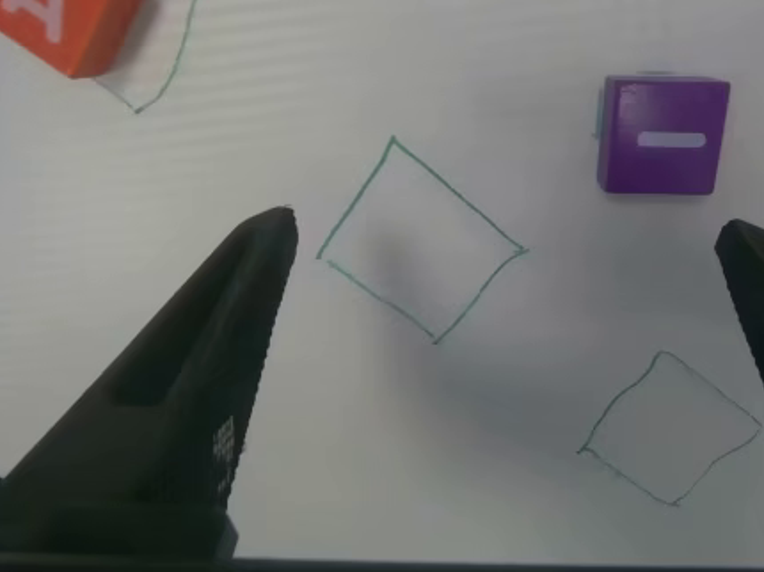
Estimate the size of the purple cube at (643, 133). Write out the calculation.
Actual size ≈ 3.1 cm
Opposite edges: (598, 132), (721, 136)
Size in the image = √((721 - 598)² + (136 - 132)²) = 123 px
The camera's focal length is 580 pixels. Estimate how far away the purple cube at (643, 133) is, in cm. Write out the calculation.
Depth = focal length · actual size / size in the image = 580 · 3.1 / 123 = 14.6 cm
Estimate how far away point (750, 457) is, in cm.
20.6
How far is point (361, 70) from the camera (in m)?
0.162
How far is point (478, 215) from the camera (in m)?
0.176
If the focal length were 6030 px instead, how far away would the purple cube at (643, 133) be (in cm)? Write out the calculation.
Depth = focal length · actual size / size in the image = 6030 · 3.1 / 123 = 152.0 cm
